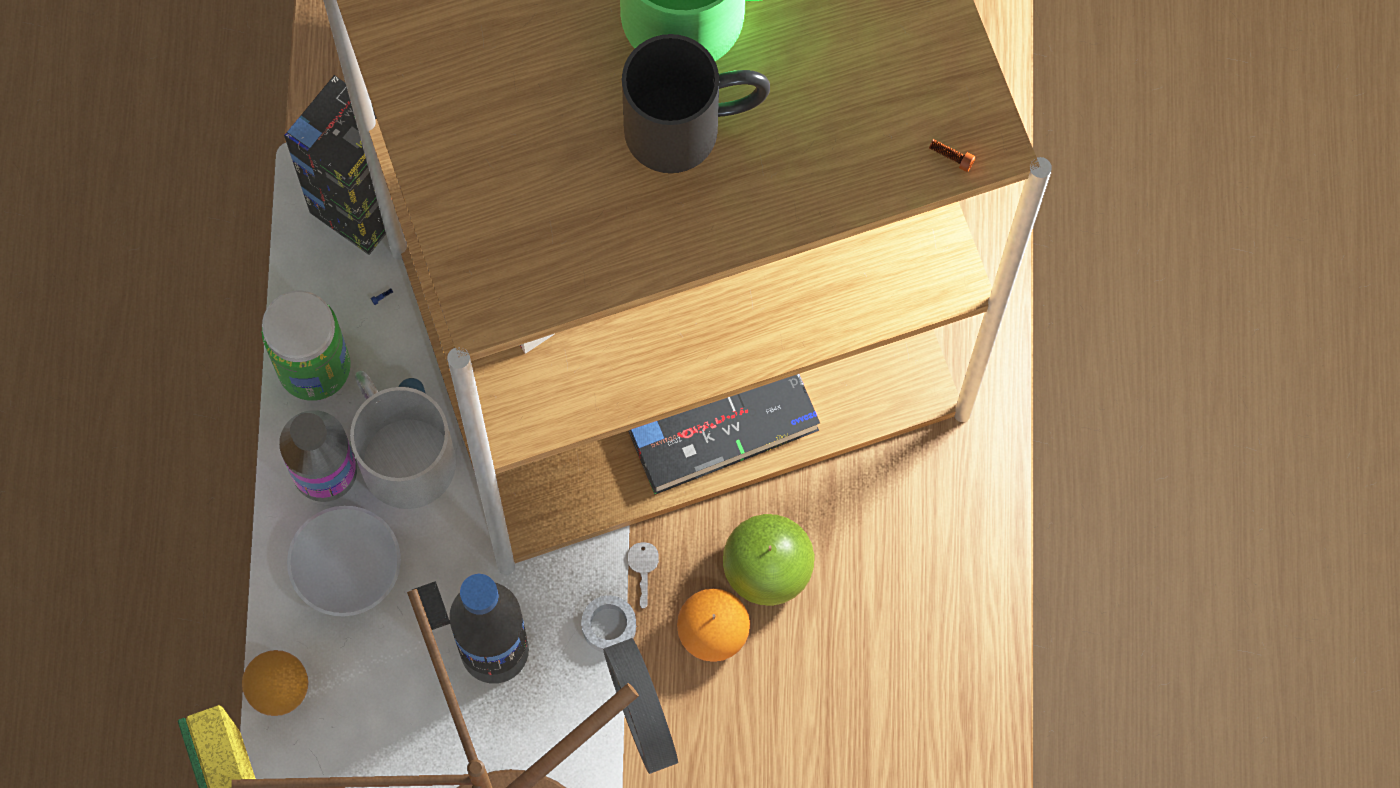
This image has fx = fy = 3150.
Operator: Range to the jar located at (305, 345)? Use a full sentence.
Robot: The jar located at (305, 345) lies at roughly 2.70 metres from the camera.
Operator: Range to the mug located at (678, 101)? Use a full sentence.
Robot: The mug located at (678, 101) lies at roughly 2.22 metres from the camera.
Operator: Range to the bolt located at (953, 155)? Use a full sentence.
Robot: The bolt located at (953, 155) lies at roughly 2.20 metres from the camera.
